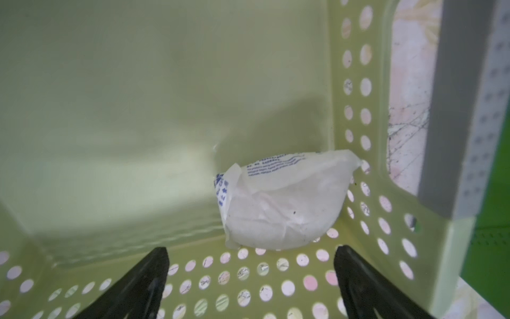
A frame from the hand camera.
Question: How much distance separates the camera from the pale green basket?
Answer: 10.9cm

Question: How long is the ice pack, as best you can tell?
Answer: 8.6cm

